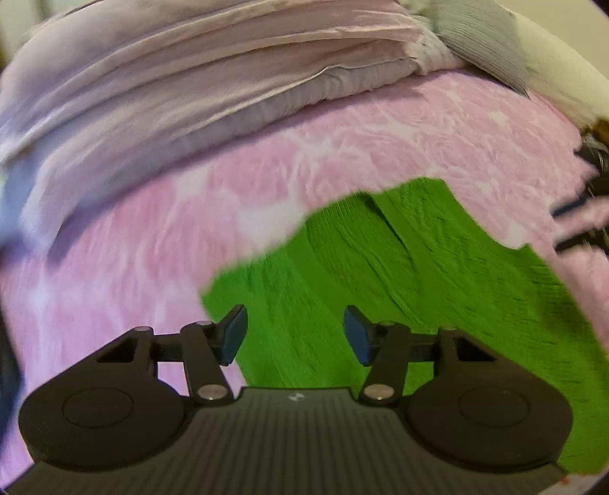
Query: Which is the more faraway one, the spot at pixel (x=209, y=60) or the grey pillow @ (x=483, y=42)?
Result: The grey pillow @ (x=483, y=42), I'd say.
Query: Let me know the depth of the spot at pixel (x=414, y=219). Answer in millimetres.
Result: 317 millimetres, roughly.
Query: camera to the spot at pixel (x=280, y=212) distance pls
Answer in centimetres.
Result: 33.7 centimetres or so.
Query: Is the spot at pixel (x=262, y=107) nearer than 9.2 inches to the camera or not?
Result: no
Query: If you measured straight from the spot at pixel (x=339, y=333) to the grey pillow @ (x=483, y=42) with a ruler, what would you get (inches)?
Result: They're about 35.2 inches apart.
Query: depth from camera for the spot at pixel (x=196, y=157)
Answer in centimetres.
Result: It's 38.7 centimetres away.
